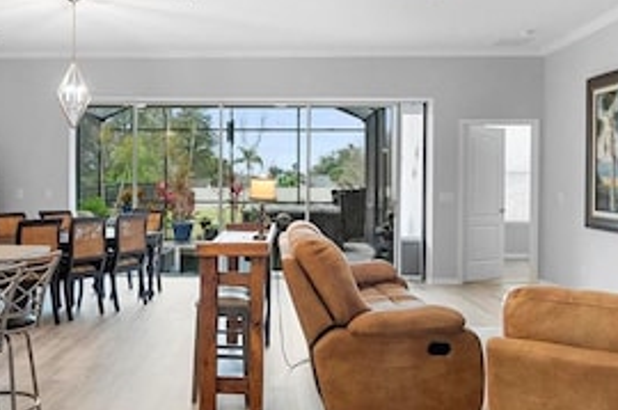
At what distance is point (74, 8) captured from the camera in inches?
255

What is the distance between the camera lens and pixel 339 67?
8.95 m

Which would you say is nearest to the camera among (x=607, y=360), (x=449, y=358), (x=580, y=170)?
(x=607, y=360)

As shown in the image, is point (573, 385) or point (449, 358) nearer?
point (573, 385)

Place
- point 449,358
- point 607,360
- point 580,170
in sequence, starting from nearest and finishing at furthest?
1. point 607,360
2. point 449,358
3. point 580,170

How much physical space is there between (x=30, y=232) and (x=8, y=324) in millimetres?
3074

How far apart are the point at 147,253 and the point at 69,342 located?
2044 mm

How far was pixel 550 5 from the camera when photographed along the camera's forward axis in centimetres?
674

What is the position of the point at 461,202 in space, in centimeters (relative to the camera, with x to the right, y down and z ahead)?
(182, -3, 900)

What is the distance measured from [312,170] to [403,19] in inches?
115

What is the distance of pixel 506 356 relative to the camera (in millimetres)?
2228

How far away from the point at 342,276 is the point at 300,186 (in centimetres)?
595

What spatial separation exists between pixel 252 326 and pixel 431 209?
552 cm

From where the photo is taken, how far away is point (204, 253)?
377 cm

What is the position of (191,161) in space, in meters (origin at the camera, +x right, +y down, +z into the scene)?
(-1.58, -0.57, 9.38)

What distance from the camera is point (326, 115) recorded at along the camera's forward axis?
9497 mm

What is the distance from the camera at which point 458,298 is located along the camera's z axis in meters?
8.08

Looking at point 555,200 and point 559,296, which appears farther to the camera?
point 555,200

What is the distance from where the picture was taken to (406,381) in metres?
3.73

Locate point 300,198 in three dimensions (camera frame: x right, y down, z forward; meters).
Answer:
(-0.14, -0.09, 9.66)

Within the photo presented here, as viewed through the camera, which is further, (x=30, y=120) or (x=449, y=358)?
(x=30, y=120)

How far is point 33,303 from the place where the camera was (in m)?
3.43

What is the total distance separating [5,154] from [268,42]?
3613 millimetres
